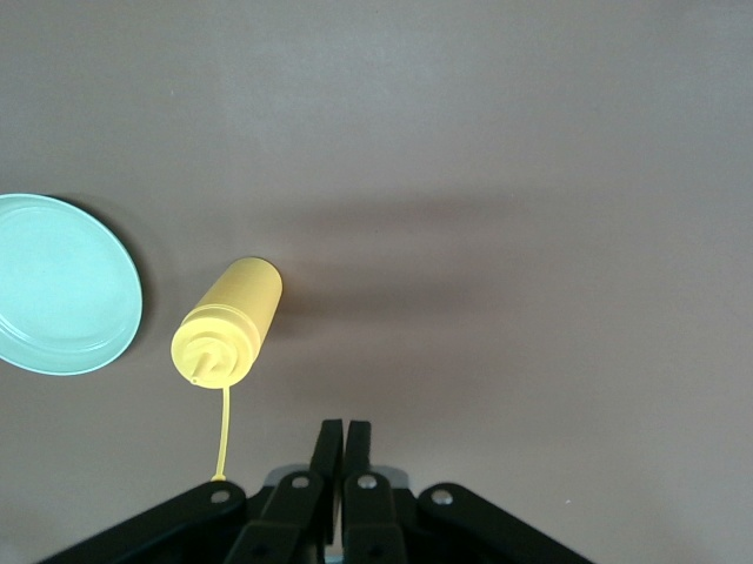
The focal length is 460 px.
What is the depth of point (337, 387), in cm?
54.5
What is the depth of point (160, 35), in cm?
41.9
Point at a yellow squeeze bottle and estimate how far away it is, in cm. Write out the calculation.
Location: (222, 323)
Endpoints: (170, 348), (247, 372)
Size in the image = √((247 − 170)² + (372 − 348)²) = 81 px
Real size ≈ 5.9 cm
Distance = focal length × real size / size in the image = 460 × 5.9 / 81 = 33.5 cm
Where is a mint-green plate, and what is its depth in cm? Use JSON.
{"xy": [54, 288], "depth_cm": 48.9}
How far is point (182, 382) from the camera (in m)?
0.537
